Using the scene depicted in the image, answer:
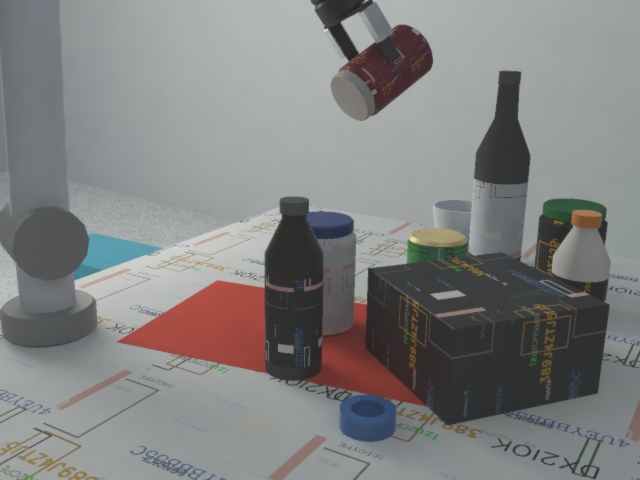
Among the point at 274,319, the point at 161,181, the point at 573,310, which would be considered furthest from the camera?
the point at 161,181

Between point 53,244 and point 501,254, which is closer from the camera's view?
point 53,244

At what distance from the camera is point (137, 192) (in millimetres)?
4962

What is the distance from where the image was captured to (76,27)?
16.403ft

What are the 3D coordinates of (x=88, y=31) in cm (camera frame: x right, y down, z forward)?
(-154.4, -139.0, 492.4)

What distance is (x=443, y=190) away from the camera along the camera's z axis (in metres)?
3.453

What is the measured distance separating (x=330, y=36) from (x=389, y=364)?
1.717 ft

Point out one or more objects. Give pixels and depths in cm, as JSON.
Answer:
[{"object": "jar", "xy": [380, 76], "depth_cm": 102.2}, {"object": "box", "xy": [484, 334], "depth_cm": 68.3}]

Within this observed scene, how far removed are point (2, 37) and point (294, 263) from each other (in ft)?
1.284

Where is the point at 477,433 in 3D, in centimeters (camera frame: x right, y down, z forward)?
(14.6, 18.0, 68.6)

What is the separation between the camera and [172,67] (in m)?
4.470

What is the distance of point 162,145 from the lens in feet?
15.383

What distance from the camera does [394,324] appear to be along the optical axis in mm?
780

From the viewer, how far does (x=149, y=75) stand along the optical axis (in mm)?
4623

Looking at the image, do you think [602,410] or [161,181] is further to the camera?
[161,181]

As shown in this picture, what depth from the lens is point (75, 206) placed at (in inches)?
185.69

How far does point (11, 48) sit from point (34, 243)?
0.209m

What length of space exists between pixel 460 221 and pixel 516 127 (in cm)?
18.2
